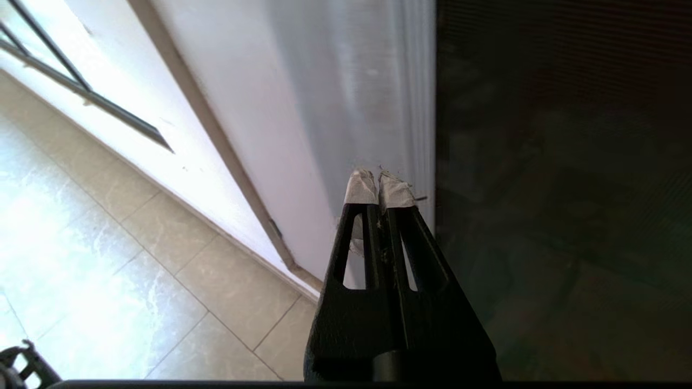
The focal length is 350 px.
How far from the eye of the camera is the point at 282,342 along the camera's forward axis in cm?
140.2

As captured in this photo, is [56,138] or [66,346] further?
[56,138]

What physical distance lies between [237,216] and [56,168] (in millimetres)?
1979

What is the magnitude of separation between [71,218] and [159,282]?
2.883 ft

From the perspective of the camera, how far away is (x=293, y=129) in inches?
24.18

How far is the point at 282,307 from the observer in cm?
149.4

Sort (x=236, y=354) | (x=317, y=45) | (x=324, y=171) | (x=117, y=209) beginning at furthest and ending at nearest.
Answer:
(x=117, y=209)
(x=236, y=354)
(x=324, y=171)
(x=317, y=45)

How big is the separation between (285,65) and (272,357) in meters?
1.219

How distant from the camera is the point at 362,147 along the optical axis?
525 mm

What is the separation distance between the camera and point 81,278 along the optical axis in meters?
1.805

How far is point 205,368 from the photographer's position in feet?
4.618

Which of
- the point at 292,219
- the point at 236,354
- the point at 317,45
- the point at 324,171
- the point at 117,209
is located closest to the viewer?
the point at 317,45

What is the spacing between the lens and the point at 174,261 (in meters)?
1.759

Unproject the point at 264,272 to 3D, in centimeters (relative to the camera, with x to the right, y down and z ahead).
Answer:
(-38.2, 33.6, 161.4)

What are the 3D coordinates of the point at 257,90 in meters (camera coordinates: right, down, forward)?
(-0.155, -0.187, 0.596)

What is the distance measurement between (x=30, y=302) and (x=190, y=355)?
103.2 centimetres

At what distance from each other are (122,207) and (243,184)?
1464 mm

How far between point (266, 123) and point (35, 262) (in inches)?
81.99

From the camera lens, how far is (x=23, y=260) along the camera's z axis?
1.956 meters

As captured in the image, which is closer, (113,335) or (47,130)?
(113,335)

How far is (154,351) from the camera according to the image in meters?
1.496

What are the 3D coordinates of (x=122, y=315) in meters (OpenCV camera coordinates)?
(-1.057, 0.545, 1.633)

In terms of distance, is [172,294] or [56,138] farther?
[56,138]
